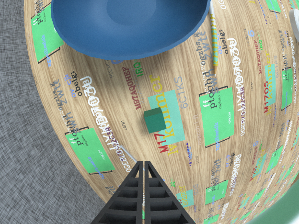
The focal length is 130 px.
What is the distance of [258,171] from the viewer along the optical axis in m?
0.240

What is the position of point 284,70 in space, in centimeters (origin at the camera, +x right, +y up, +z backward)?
(28.2, 8.3, -15.4)

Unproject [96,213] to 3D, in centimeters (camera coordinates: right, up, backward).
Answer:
(-31.0, -61.9, -56.5)

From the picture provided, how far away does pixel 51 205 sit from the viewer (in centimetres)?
31.8

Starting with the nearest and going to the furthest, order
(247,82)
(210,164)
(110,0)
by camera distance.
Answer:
(110,0) → (247,82) → (210,164)

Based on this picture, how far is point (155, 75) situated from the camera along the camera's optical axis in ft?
0.509

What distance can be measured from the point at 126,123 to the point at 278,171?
21.46 inches

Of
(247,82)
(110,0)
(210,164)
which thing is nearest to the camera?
(110,0)

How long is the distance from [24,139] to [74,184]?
344mm

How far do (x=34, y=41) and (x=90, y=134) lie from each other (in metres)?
0.178

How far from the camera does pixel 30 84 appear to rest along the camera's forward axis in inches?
15.71

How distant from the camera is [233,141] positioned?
19.5cm

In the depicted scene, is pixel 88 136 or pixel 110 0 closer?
pixel 110 0

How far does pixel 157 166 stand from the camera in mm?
202

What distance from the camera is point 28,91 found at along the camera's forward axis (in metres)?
0.384

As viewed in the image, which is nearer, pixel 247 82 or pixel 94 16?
pixel 94 16

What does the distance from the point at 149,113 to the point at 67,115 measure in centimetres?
12.1

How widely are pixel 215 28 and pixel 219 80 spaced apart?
73 millimetres

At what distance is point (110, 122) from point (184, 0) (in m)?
0.182

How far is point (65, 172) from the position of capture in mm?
496

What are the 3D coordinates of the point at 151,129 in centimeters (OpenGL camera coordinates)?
(0.3, -2.2, -15.5)

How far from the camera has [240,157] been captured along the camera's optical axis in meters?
0.212

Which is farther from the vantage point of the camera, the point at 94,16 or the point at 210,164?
the point at 210,164
